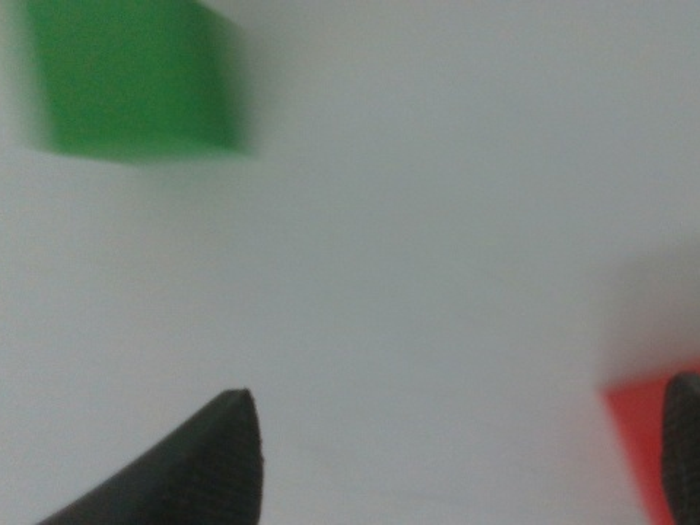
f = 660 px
In standard image pixel coordinates, would the check x(the green cube near (130, 75)) < x(the red cube near (642, 419)) pass?
(A) no
(B) yes
-> B
In the picture, is moving to the red cube near (642, 419) from the centre a move away from or towards the left edge?
(A) away from
(B) towards
-> A
